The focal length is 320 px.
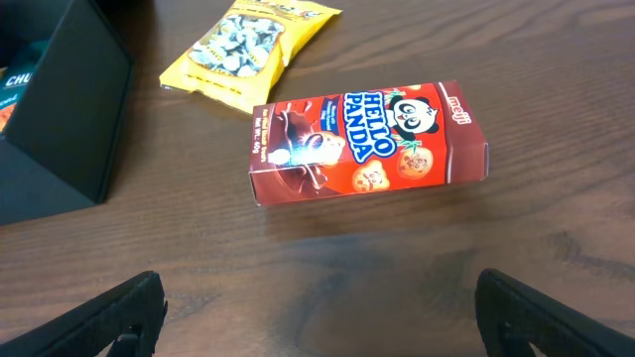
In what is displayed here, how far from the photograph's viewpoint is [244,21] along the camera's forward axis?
30.7 centimetres

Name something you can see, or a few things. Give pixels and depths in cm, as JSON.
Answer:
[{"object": "Hello Panda box", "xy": [367, 139], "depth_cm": 19.3}, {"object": "yellow packet", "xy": [248, 45], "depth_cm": 29.1}]

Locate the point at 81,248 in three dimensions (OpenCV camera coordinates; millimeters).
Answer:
(-164, 50, 225)

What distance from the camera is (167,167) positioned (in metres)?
0.256

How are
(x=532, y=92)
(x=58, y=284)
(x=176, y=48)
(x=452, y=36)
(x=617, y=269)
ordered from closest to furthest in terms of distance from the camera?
(x=617, y=269) < (x=58, y=284) < (x=532, y=92) < (x=452, y=36) < (x=176, y=48)

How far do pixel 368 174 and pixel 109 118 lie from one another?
23.3 cm

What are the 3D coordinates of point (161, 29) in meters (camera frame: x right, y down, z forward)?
(-0.178, -0.172, 0.371)

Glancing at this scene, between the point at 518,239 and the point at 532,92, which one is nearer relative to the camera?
the point at 518,239

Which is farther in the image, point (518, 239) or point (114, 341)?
point (518, 239)

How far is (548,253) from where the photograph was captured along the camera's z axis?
0.604 feet

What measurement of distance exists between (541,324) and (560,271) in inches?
5.62

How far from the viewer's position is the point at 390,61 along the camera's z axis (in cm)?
29.0

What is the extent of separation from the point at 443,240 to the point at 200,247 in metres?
0.155

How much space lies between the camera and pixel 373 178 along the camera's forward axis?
190 mm

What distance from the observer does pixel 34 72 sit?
207 millimetres

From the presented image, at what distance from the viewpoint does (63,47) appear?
0.238 metres

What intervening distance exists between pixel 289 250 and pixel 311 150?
0.065m

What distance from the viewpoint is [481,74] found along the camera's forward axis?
0.268 meters
